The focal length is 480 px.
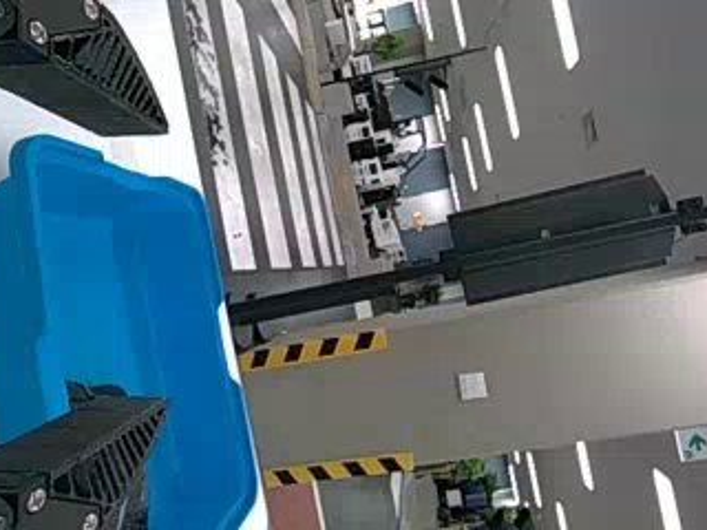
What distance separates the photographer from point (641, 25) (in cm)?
317.0

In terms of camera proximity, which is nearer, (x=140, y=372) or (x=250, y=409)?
(x=140, y=372)

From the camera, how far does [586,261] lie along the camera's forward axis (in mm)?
1681

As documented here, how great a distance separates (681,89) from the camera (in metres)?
2.88

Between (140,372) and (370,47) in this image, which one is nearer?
(140,372)

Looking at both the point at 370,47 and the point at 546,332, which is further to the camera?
the point at 370,47

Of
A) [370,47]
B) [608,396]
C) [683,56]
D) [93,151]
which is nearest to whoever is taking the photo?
[93,151]

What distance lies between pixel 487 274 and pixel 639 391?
119.0 cm

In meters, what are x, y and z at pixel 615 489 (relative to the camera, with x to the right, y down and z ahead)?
(2.745, 2.358, 5.079)

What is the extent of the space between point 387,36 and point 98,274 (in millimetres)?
9130

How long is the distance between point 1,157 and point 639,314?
2.53 metres

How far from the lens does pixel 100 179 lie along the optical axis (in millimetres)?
354

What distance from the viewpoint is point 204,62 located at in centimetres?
286.7

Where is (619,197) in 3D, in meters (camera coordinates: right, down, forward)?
(0.909, -0.231, 1.655)

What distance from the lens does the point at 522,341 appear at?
2349mm

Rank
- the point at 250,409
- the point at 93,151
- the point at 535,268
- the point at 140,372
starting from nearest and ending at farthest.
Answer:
1. the point at 93,151
2. the point at 140,372
3. the point at 535,268
4. the point at 250,409

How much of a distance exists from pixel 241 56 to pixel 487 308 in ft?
8.85

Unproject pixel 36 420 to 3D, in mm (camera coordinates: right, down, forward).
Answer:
(-185, 91, 273)

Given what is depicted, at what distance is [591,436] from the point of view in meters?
2.31

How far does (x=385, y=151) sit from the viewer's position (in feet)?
29.89

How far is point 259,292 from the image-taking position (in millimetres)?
3129

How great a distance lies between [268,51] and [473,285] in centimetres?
386.5

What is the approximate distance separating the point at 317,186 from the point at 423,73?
261.7cm
